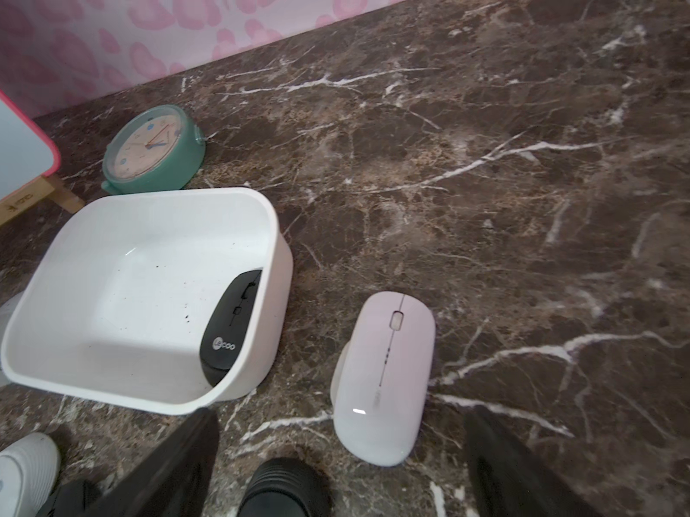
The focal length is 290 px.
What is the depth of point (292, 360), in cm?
24.4
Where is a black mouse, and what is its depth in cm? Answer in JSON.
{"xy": [225, 332], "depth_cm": 23.3}
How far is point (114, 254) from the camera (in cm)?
32.9
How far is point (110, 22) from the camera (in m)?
0.48
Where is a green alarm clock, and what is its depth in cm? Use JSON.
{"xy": [153, 157], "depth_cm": 35.4}
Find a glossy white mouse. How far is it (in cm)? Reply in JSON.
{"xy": [383, 369], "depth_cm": 19.4}
